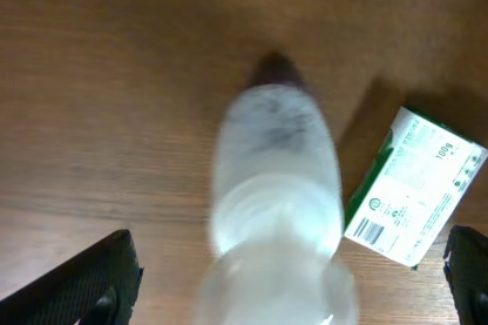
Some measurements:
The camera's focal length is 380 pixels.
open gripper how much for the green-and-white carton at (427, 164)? Looks like 0.05 m.
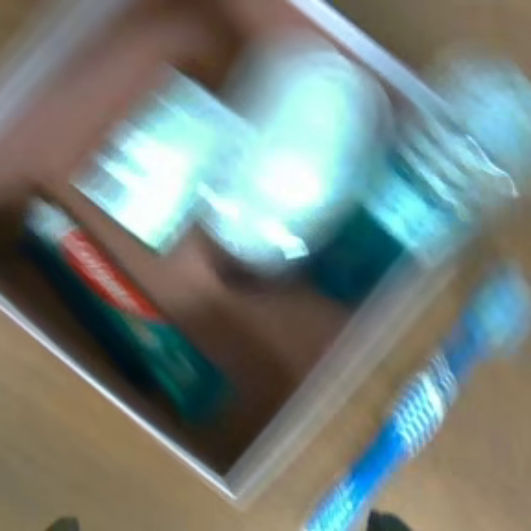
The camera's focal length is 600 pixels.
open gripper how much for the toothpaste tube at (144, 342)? Looks like 0.04 m.
